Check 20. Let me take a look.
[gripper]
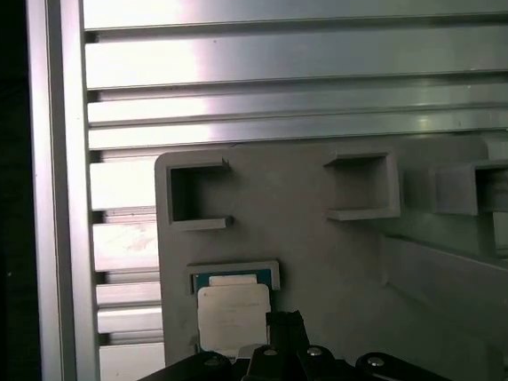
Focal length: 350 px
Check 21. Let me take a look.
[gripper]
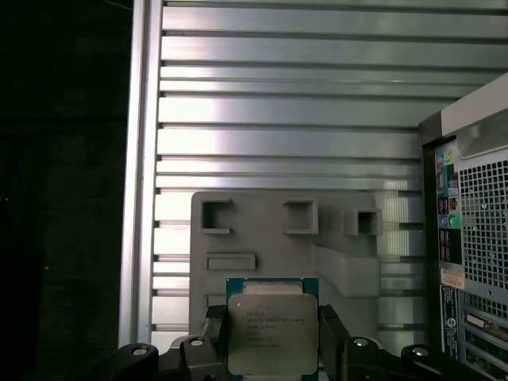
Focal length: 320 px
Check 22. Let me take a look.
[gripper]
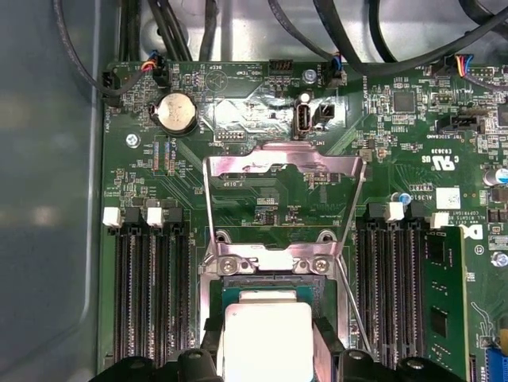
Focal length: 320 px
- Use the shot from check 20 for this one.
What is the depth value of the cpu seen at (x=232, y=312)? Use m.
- Close to 0.209 metres.
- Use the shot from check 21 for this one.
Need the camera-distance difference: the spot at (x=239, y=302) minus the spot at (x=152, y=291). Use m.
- My estimate is -0.221 metres.
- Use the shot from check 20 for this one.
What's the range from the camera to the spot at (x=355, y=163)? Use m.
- It's roughly 0.214 metres from the lens.
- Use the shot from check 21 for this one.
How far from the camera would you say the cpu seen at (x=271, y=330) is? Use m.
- 0.147 metres.
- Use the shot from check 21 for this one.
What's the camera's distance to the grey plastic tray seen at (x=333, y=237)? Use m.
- Estimated at 0.371 metres.
